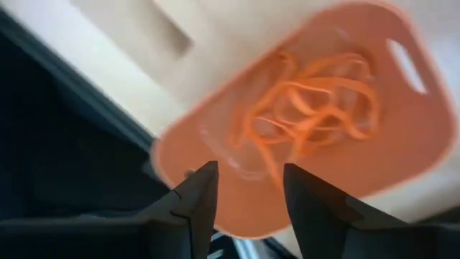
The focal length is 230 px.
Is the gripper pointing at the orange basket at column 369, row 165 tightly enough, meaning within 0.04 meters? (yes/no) No.
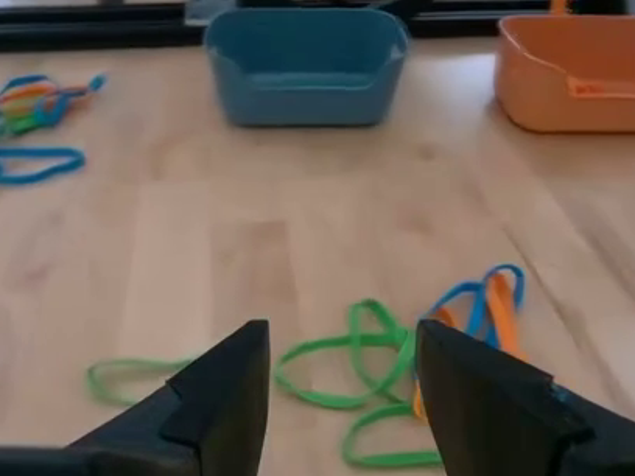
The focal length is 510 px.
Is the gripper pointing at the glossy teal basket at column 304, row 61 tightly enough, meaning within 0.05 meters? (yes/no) No.
